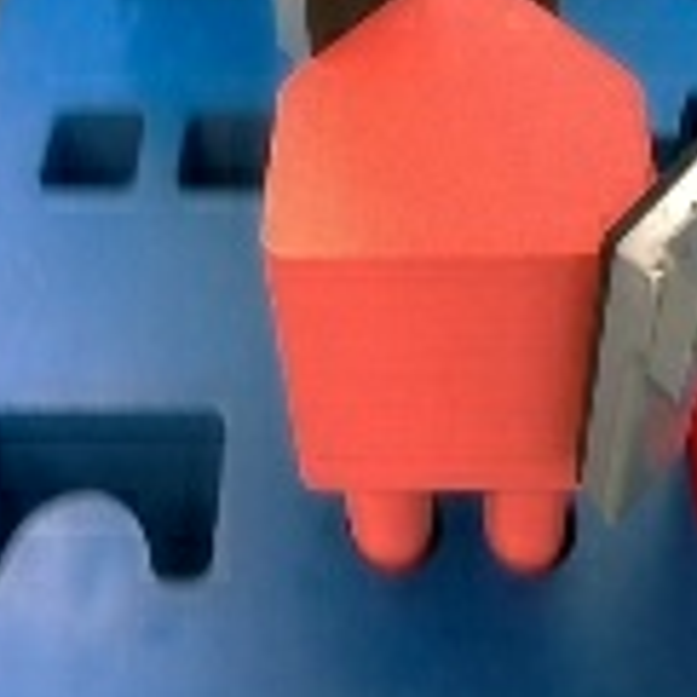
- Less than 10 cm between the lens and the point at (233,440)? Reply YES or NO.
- NO
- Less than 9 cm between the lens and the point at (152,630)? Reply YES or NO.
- NO
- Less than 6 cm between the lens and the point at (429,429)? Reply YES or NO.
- NO
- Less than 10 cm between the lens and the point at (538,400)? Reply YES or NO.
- NO
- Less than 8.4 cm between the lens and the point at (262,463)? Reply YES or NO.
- NO
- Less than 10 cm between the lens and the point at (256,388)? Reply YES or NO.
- NO
